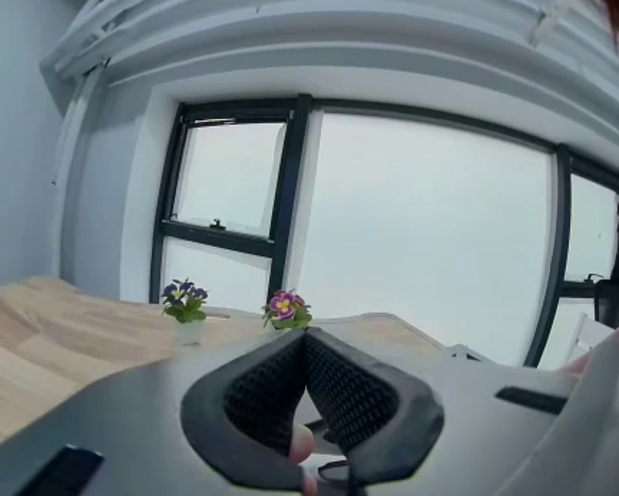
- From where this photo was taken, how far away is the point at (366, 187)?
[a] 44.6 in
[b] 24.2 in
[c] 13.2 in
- a
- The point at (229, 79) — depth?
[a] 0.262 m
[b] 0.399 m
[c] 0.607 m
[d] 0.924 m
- d
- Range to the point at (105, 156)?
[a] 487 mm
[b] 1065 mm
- b
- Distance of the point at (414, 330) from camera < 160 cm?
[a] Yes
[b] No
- a
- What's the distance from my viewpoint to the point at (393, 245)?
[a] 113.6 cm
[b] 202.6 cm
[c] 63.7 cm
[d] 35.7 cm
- a
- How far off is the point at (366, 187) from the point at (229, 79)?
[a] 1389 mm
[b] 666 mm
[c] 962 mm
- c
